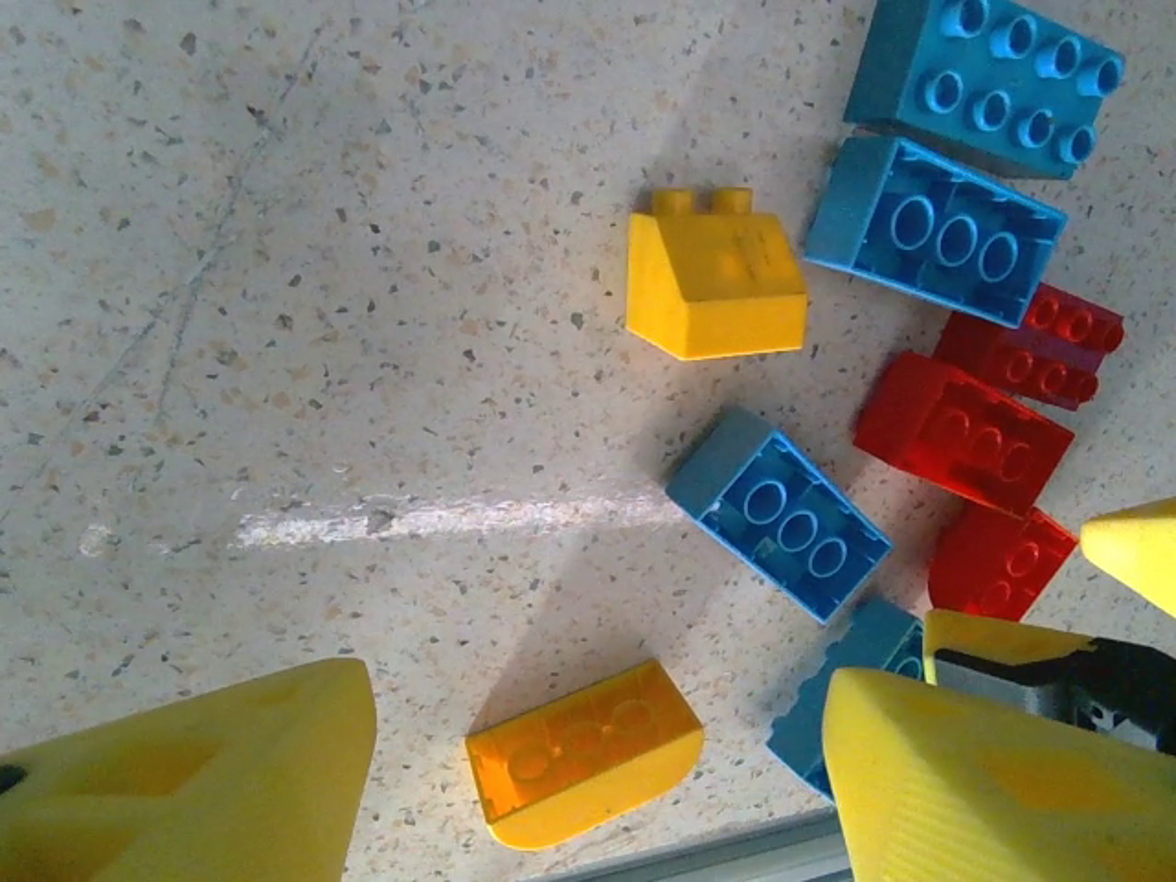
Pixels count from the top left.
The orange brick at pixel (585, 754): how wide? I'd estimate 3.6cm.
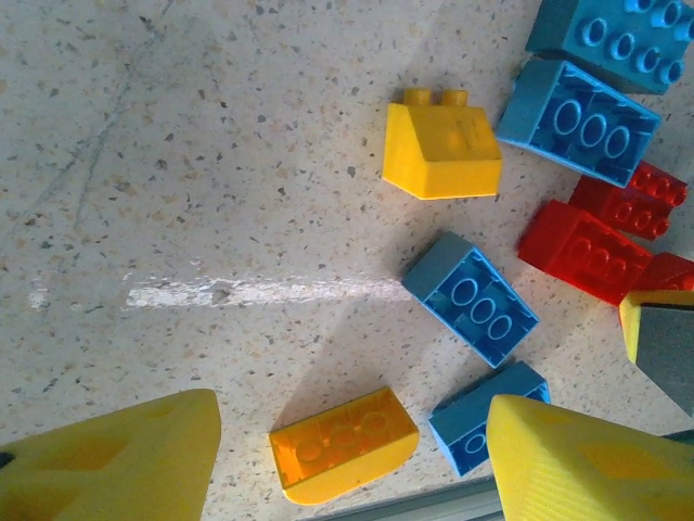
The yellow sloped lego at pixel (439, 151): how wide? I'd estimate 4.1cm.
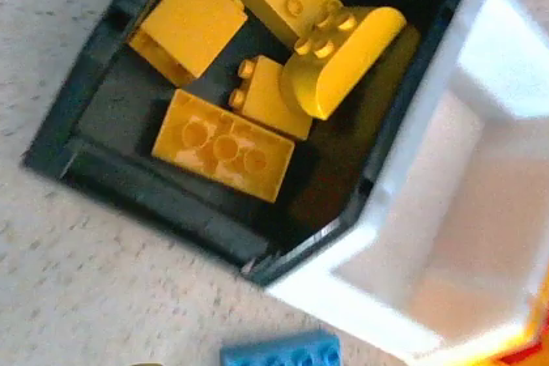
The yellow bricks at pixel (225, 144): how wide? I'd estimate 3.3cm.
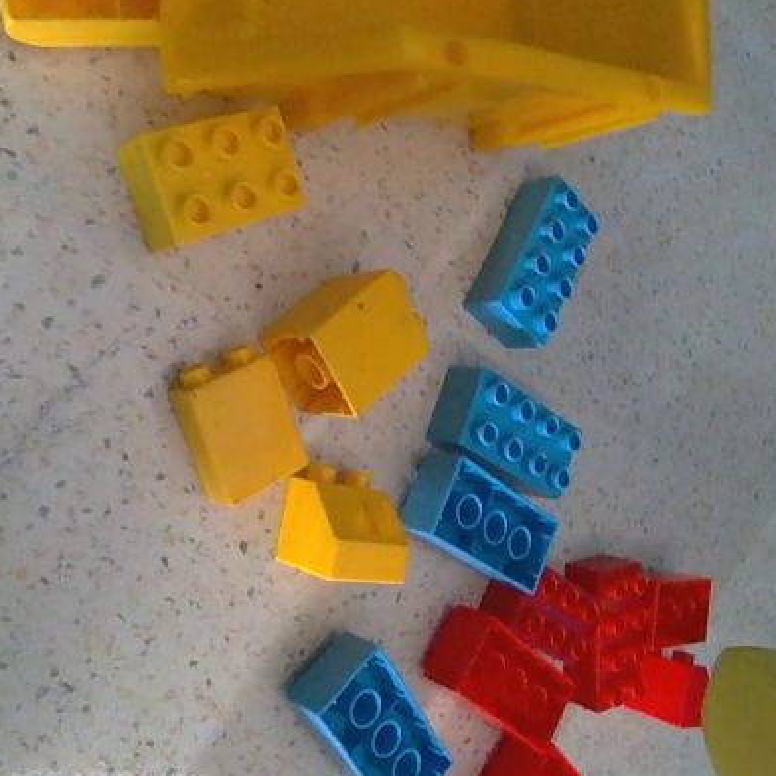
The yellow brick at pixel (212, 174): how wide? I'd estimate 3.1cm.
